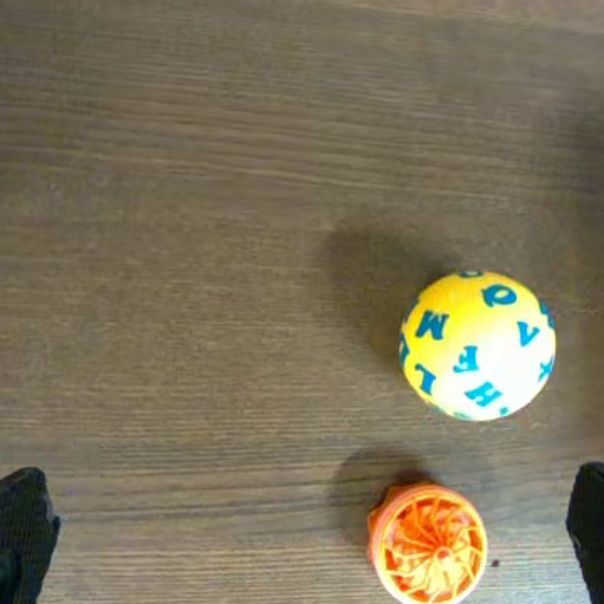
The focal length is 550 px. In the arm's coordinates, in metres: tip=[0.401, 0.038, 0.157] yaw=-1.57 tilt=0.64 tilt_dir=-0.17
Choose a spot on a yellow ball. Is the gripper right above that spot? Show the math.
Yellow ball: at (477, 326)
Going straight down, the gripper lands at: (269, 435)
Offset right in the image ≈ 0.078 m
Offset up in the image ≈ 0.047 m
Image right, in the arm's axes = (cos(yaw), sin(yaw)) = (cos(-1.57), sin(-1.57)) = (0.001, -1.000)
Image up, in the arm's axes = (-sin(yaw), cos(yaw)) = (1.000, 0.001)
Move = offset right × image right + offset up × image up = 0.078 × (0.001, -1.000) + 0.047 × (1.000, 0.001) = (0.047, -0.078) m
New position = tip + move = (0.401, 0.038) + (0.047, -0.078) = (0.448, -0.040) m
Length of the move = √(0.047² + (-0.078)²) = 0.091 m
Lined up (within 0.02 m)? 0.091 ≥ 0.02, so no
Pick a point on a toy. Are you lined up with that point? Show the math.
Toy: at (425, 525)
Going straight down, the gripper lands at: (269, 435)
Offset right in the image ≈ 0.068 m
Offset up in the image ≈ -0.037 m
Image right, in the arm's axes = (cos(yaw), sin(yaw)) = (cos(-1.57), sin(-1.57)) = (0.001, -1.000)
Image up, in the arm's axes = (-sin(yaw), cos(yaw)) = (1.000, 0.001)
Move = offset right × image right + offset up × image up = 0.068 × (0.001, -1.000) + (-0.037) × (1.000, 0.001) = (-0.037, -0.068) m
New position = tip + move = (0.401, 0.038) + (-0.037, -0.068) = (0.364, -0.030) m
Length of the move = √((-0.037)² + (-0.068)²) = 0.077 m
Lined up (within 0.02 m)? 0.077 ≥ 0.02, so no
